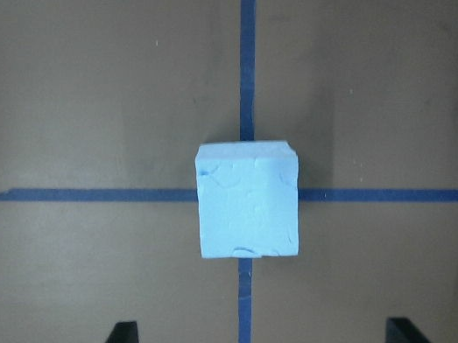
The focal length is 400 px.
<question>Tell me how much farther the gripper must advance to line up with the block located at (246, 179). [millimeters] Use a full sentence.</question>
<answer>Only counting the approach direction, the block located at (246, 179) is forward of the fingertip plane by 82 millimetres.</answer>
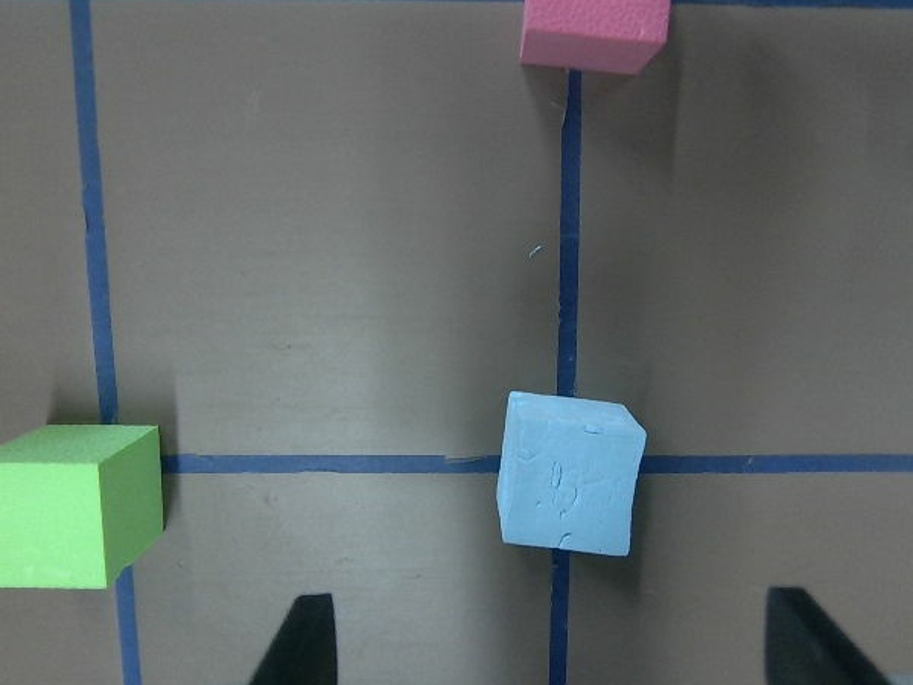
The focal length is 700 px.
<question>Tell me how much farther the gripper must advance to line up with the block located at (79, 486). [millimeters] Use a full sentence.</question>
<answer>Only counting the approach direction, the block located at (79, 486) is forward of the fingertip plane by 163 millimetres.</answer>
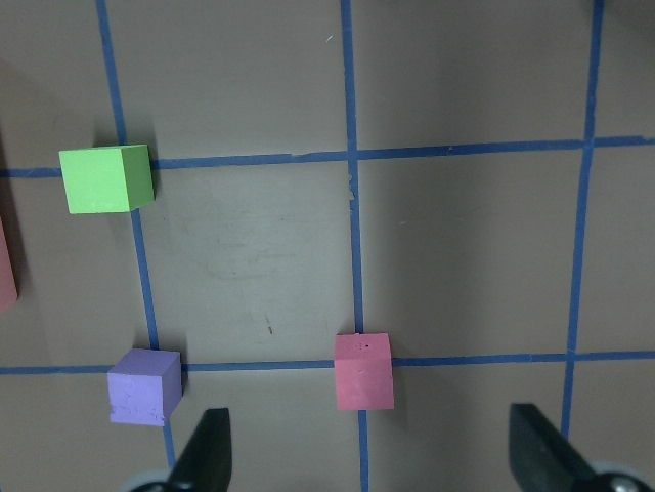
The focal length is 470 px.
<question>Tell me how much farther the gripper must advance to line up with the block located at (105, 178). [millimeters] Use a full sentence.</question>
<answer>Only counting the approach direction, the block located at (105, 178) is forward of the fingertip plane by 317 millimetres.</answer>
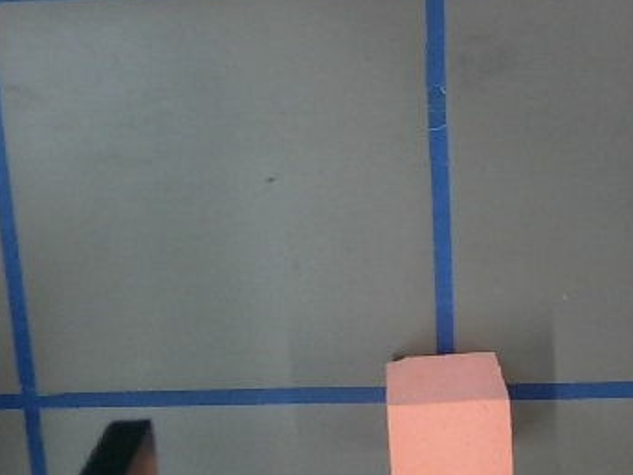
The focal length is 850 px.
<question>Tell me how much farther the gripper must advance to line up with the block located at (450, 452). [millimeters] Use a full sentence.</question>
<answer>Only counting the approach direction, the block located at (450, 452) is forward of the fingertip plane by 260 millimetres.</answer>
